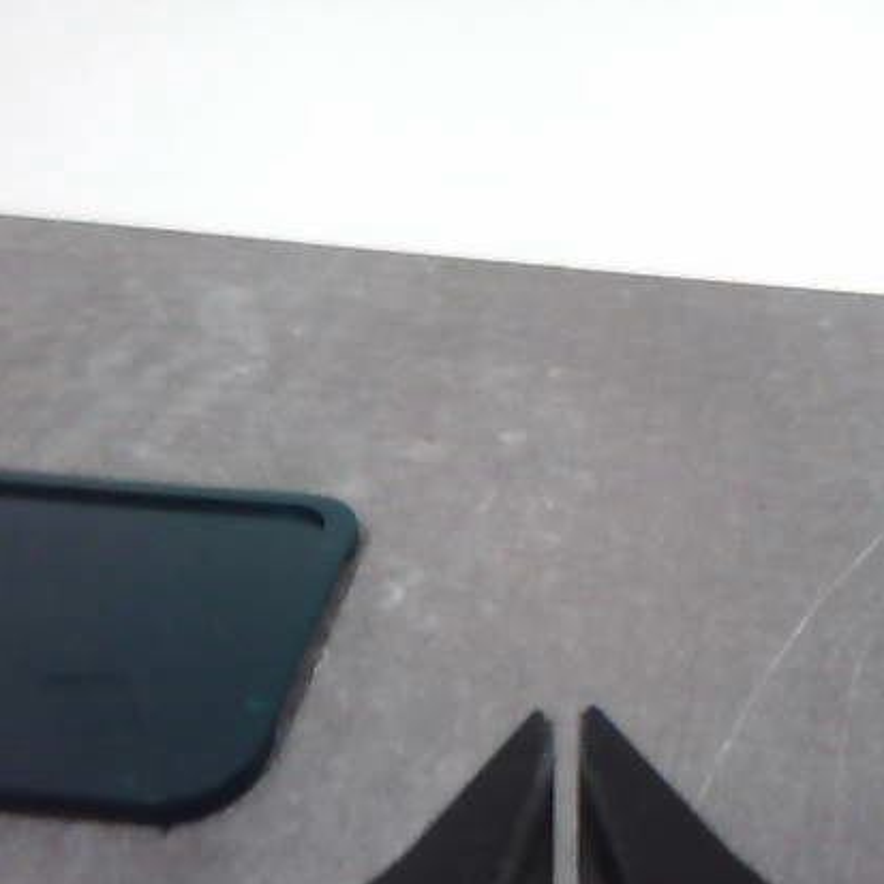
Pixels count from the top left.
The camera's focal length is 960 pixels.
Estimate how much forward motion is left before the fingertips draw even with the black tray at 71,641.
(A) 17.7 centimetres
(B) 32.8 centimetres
A
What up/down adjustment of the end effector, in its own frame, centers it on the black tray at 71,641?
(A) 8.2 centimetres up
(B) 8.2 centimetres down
B
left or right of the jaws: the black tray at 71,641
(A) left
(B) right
A
